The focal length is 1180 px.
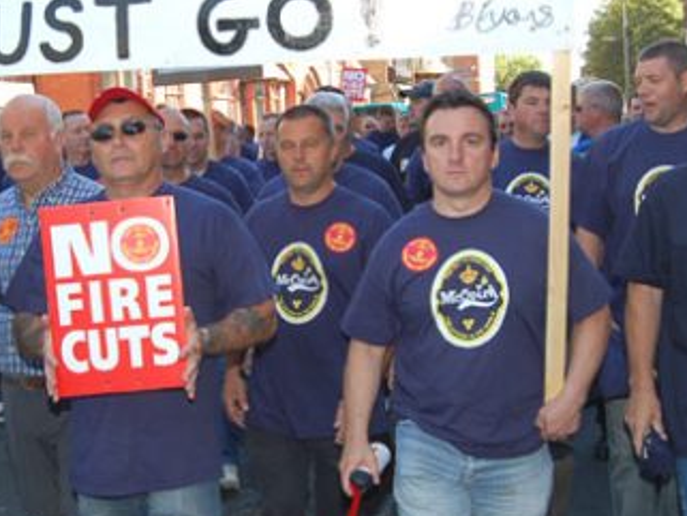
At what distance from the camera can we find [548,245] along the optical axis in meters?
3.31

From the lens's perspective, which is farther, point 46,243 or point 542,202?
point 542,202

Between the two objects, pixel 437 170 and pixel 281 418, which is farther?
pixel 281 418

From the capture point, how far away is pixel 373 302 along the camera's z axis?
11.3 feet

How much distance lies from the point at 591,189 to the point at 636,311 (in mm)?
1331

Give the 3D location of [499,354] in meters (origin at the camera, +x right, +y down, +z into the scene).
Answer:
(0.43, 0.27, 3.33)

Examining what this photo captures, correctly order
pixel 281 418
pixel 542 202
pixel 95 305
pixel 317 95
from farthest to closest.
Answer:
pixel 317 95
pixel 542 202
pixel 281 418
pixel 95 305

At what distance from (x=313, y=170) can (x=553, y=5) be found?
124 cm

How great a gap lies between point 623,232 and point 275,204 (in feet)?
4.62

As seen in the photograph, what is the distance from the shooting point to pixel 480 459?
11.0 feet

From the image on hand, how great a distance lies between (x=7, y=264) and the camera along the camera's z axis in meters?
4.22

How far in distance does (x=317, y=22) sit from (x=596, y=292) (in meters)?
1.14

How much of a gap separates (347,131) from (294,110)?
2.22 m

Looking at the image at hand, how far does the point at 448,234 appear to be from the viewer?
3.39 meters

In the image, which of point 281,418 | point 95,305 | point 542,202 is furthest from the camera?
point 542,202

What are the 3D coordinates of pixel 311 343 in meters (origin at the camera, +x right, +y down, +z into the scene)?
(-0.12, 0.31, 4.27)

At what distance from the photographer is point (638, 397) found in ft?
12.4

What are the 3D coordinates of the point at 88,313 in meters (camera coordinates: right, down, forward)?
(-0.71, 0.15, 3.22)

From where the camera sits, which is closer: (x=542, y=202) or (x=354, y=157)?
(x=542, y=202)

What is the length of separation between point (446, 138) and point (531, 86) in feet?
8.00

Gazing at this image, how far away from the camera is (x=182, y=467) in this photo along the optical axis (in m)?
3.26

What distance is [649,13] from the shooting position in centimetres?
7871

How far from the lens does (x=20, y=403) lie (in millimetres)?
4145
